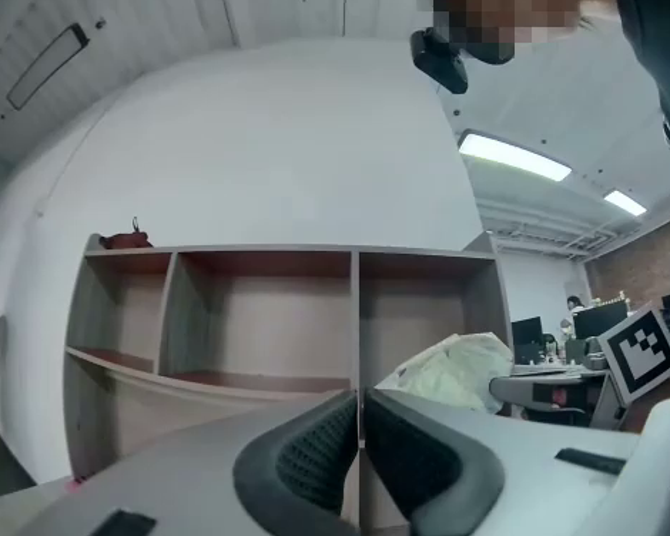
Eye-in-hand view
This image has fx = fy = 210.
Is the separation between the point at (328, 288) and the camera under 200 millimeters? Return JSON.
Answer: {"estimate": false}
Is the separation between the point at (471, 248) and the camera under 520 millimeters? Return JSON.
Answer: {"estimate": true}
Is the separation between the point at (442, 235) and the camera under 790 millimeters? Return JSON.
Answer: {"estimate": true}
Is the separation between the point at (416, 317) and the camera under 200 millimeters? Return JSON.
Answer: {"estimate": false}
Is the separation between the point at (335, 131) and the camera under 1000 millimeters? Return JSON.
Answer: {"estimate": true}
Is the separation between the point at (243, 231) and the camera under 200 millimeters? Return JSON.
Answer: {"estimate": false}
